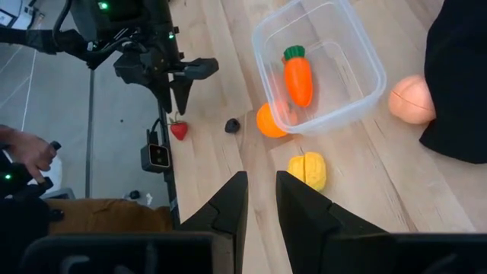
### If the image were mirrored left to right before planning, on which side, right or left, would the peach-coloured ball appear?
left

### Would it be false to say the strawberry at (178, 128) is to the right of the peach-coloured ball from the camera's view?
yes

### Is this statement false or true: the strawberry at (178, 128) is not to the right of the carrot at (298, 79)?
true

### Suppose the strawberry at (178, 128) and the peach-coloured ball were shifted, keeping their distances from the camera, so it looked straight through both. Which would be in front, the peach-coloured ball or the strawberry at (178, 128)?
the peach-coloured ball

